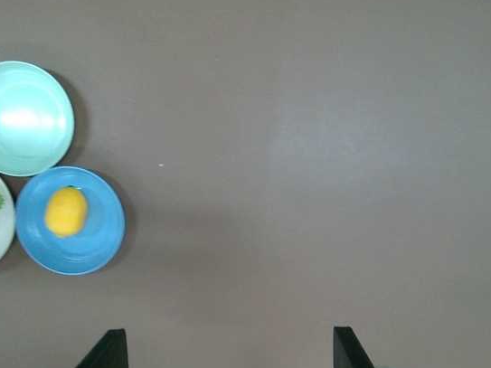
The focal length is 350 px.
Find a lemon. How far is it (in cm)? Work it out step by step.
Position in the image: (66, 212)
Edge pixels: (60, 236), (73, 187)
Apparent size = √((73 − 60)² + (236 − 187)²) = 51 px
Real size ≈ 8.7 cm
Distance from the camera = focal length × real size / apparent size = 350 × 8.7 / 51 = 59.7 cm
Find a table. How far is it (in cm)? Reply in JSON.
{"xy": [230, 345], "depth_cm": 66.8}
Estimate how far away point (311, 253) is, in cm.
64.3
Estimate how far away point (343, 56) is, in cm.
60.0
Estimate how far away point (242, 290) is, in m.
0.65
